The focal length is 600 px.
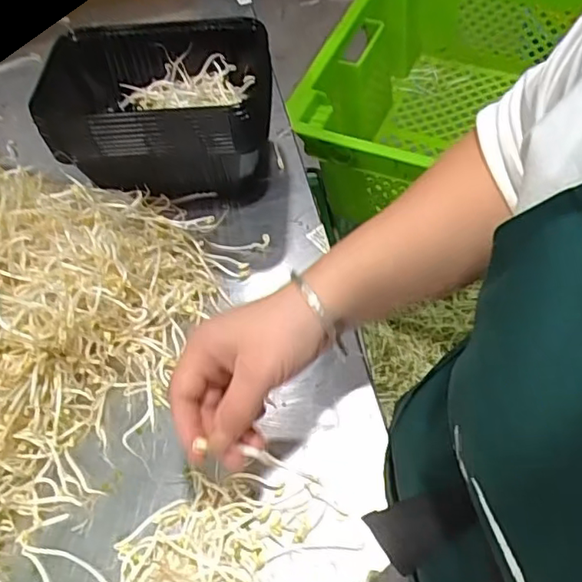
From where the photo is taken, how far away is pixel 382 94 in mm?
930

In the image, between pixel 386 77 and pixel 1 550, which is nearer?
pixel 1 550

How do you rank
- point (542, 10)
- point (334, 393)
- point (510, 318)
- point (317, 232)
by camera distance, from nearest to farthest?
point (510, 318), point (334, 393), point (317, 232), point (542, 10)

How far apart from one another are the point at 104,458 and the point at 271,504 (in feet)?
0.399

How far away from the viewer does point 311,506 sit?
1.253ft

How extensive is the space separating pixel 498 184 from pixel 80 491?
33.2 cm

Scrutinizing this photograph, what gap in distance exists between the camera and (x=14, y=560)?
0.379 meters

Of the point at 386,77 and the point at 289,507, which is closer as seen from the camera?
the point at 289,507

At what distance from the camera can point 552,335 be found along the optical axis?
0.210m

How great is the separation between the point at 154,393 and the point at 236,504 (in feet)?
0.338

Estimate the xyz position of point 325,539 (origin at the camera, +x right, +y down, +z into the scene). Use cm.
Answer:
(2.1, 15.3, 37.0)

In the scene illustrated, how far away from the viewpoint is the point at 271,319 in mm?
326

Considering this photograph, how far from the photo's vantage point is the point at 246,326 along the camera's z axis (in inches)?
12.86

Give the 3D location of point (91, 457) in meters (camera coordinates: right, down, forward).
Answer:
(-0.138, 0.115, 0.415)

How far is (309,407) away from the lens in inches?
16.71

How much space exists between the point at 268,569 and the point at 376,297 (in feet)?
0.580

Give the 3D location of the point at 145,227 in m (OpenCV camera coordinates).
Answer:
(-0.119, -0.052, 0.492)

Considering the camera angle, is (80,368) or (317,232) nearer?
(80,368)

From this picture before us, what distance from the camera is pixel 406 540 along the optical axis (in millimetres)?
269

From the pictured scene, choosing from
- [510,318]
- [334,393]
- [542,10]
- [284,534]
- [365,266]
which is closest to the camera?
[510,318]

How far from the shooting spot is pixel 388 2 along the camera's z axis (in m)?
0.870

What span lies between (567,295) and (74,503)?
0.336 m

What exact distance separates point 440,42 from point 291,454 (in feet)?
2.730
